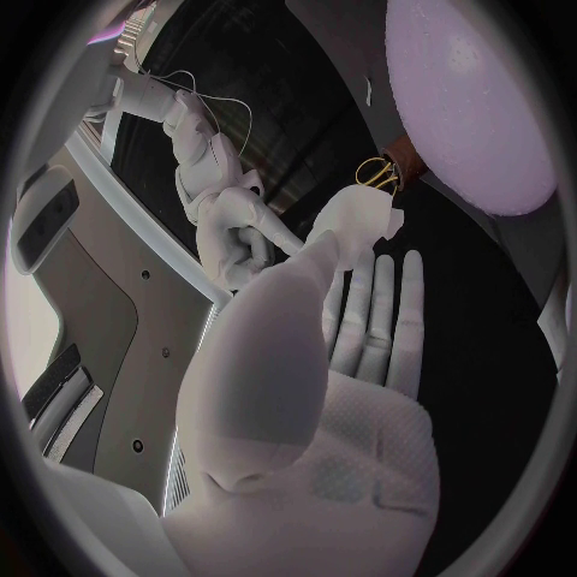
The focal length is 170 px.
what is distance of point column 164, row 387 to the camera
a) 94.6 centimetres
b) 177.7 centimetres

a

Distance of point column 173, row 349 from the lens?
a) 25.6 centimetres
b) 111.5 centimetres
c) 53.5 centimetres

b

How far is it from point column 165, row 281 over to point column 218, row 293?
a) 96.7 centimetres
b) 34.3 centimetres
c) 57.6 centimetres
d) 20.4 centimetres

c

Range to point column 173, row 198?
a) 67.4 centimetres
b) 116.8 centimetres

b

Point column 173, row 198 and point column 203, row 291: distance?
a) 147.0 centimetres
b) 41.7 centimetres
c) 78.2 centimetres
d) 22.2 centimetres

c

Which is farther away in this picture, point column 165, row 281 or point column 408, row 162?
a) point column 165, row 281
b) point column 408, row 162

a

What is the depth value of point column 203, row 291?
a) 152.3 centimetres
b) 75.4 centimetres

a

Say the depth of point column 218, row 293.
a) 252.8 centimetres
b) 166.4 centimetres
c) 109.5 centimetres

b

